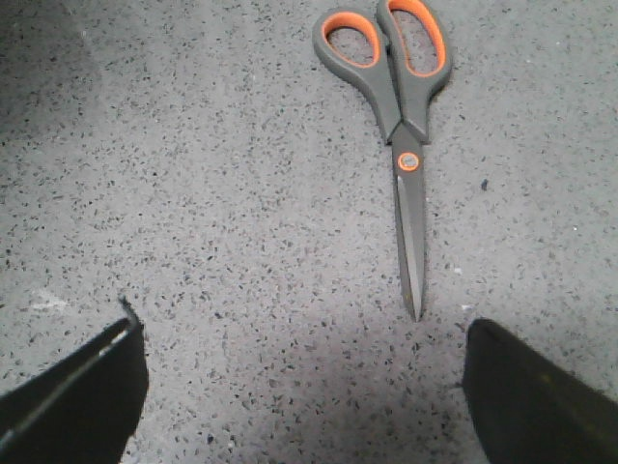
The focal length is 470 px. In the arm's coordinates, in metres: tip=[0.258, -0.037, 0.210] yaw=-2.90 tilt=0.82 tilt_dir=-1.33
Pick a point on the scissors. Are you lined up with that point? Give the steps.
Scissors: pixel (400, 96)
Going straight down, the gripper lands at: (315, 397)
Error right in the picture ≈ 0.052 m
Error up in the picture ≈ 0.154 m
Picture right, in the arm's axes = (cos(yaw), sin(yaw)) = (cos(-2.90), sin(-2.90)) = (-0.971, -0.239)
Picture up, in the arm's axes = (-sin(yaw), cos(yaw)) = (0.239, -0.971)
Move = error right · picture right + error up · picture up = 0.052 · (-0.971, -0.239) + 0.154 · (0.239, -0.971) = (-0.014, -0.162) m
Target = tip + move = (0.258, -0.037) + (-0.014, -0.162) = (0.244, -0.199) m
Distance to move = √((-0.014)² + (-0.162)²) = 0.163 m
Lined up (within 0.02 m)? 0.163 ≥ 0.02, so no
